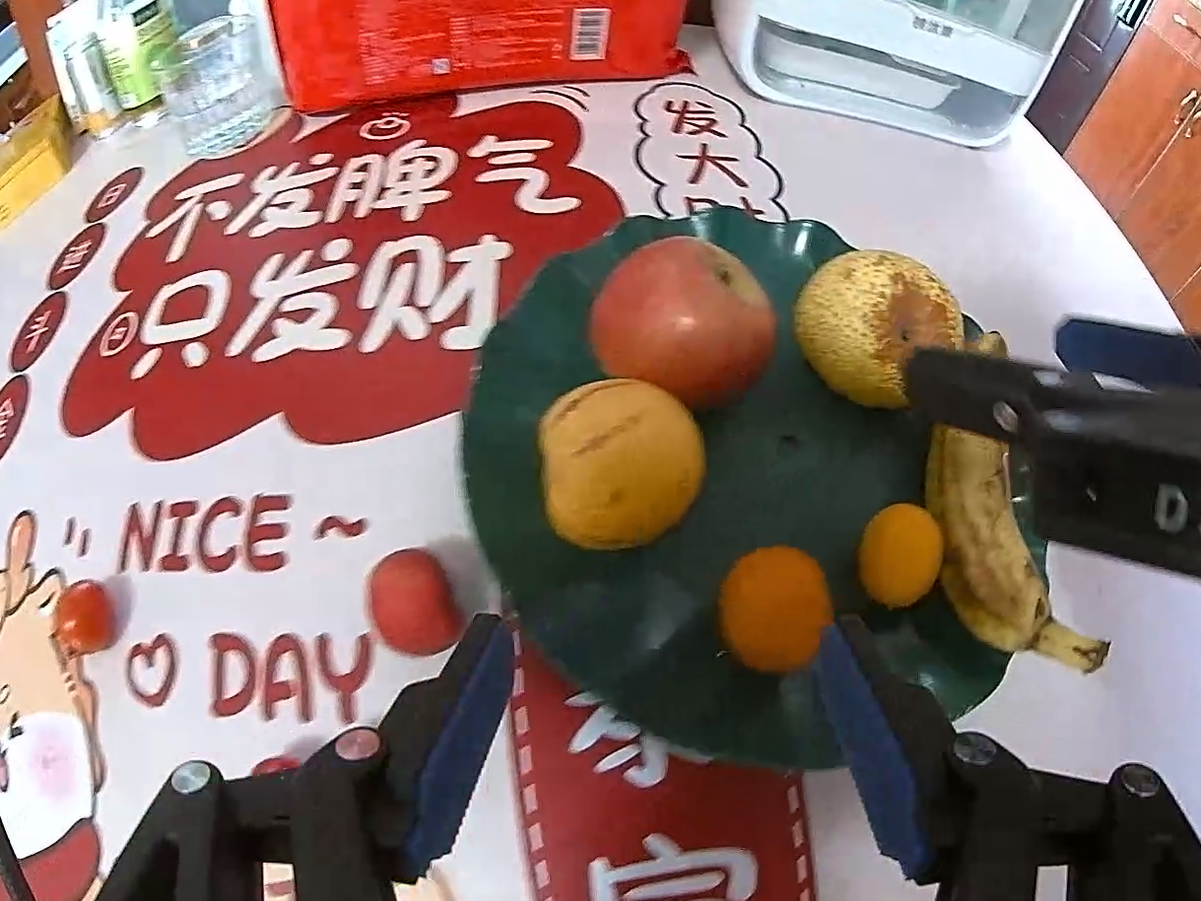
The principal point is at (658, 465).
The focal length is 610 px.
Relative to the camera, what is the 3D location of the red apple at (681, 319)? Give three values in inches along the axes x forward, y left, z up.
7.7, -0.3, 2.0
